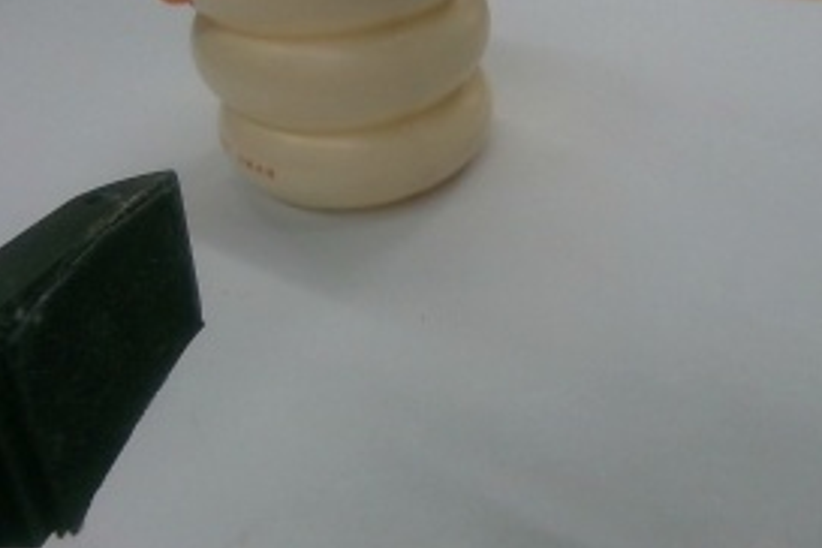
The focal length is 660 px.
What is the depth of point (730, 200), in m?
0.225
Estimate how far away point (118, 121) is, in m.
0.286
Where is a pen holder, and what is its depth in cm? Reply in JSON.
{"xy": [341, 22], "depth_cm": 18.5}
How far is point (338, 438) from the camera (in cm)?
16.1
